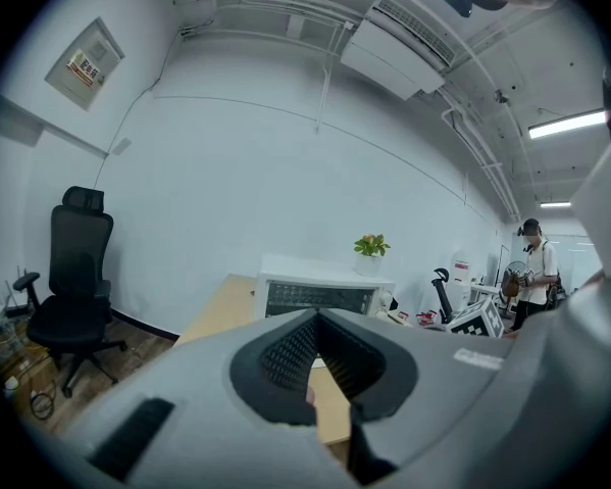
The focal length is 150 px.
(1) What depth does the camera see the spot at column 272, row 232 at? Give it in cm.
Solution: 113.7 centimeters.
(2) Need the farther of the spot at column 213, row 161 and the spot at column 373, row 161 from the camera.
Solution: The spot at column 373, row 161.
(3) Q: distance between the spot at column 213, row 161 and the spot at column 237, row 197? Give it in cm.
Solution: 34.6 centimeters.
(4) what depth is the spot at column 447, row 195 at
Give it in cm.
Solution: 158.2 centimeters.
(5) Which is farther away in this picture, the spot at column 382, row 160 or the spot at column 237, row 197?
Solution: The spot at column 382, row 160.
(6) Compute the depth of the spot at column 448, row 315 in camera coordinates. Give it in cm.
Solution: 105.8 centimeters.
